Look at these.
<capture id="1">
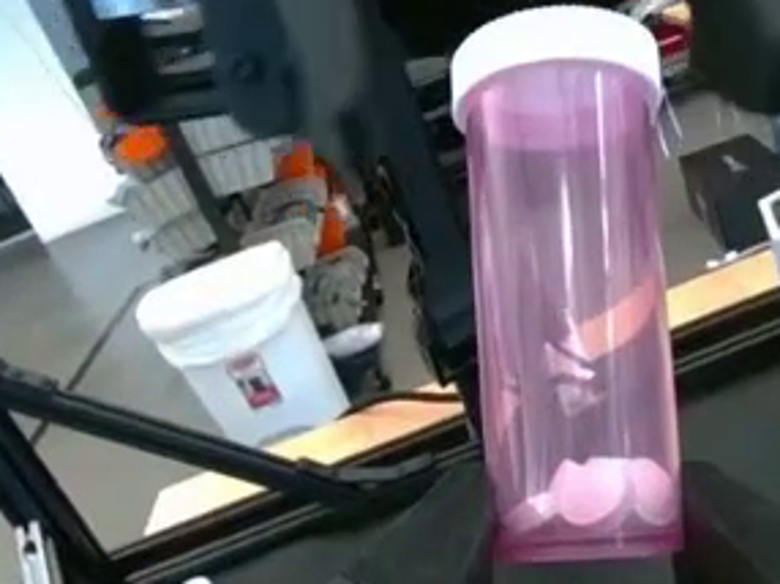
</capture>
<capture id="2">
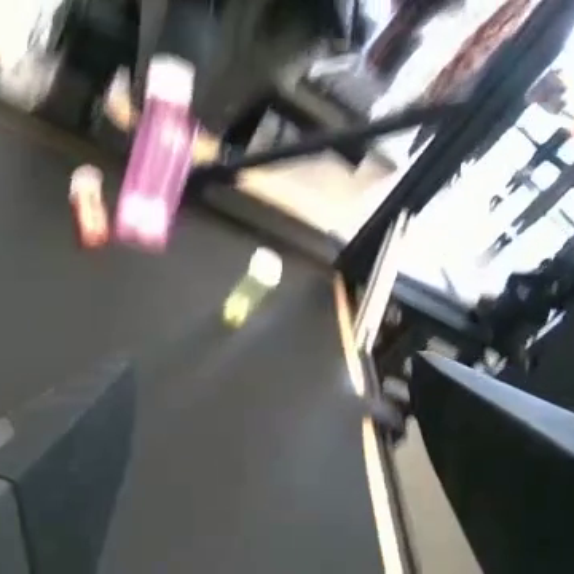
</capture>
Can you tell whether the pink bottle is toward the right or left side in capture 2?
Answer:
left
